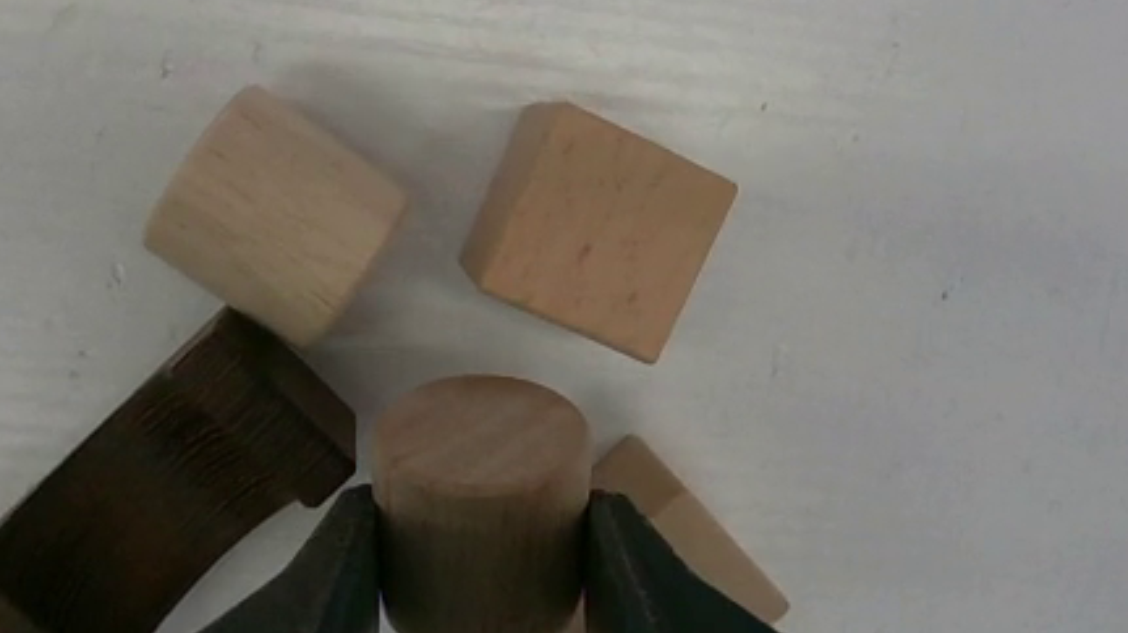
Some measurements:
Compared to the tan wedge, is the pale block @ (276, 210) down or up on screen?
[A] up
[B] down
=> [A] up
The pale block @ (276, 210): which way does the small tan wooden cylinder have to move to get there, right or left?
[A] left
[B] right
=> [A] left
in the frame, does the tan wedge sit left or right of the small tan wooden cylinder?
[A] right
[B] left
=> [A] right
